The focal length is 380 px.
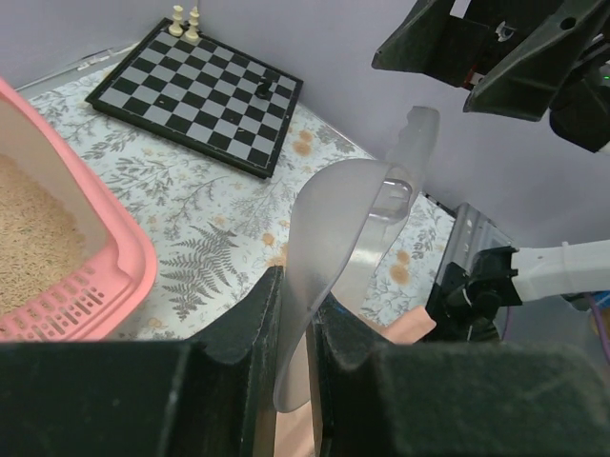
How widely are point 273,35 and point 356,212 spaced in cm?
78.3

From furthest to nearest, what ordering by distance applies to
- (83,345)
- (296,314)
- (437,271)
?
(437,271), (296,314), (83,345)

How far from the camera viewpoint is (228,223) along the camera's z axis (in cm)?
57.8

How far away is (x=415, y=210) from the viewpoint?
2.504 ft

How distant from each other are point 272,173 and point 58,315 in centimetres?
39.1

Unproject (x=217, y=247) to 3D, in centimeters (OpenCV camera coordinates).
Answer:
(-11.7, 2.2, 54.9)

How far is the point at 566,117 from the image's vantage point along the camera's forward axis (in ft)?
1.137

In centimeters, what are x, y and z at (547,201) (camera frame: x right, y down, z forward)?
(50.6, -6.2, 74.9)

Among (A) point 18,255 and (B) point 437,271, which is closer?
(A) point 18,255

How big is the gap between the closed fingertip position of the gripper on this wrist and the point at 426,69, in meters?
0.273

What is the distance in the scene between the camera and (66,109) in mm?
580

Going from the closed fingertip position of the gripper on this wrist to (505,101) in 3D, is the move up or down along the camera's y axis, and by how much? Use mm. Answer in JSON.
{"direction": "up", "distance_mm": 110}

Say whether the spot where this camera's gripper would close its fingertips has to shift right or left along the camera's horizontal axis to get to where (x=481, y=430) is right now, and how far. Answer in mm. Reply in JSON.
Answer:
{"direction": "right", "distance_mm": 16}

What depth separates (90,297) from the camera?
14.36 inches

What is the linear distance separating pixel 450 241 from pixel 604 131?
1.390 ft

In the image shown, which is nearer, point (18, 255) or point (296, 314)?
point (296, 314)

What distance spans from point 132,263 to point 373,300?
372 mm

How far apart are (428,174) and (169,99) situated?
0.555 m

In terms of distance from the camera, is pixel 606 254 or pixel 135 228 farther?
pixel 606 254

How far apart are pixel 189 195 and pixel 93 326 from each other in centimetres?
27.2

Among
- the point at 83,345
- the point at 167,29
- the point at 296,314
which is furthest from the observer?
the point at 167,29

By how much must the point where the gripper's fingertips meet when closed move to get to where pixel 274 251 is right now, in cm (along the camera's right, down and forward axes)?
(-3.4, 1.3, 43.3)

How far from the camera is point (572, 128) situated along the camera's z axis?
1.150ft

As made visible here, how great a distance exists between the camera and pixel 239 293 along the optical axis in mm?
523

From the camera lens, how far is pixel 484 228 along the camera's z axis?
0.819 metres

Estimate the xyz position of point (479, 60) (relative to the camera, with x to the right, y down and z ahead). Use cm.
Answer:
(15.4, -14.5, 31.2)

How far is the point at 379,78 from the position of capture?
744mm
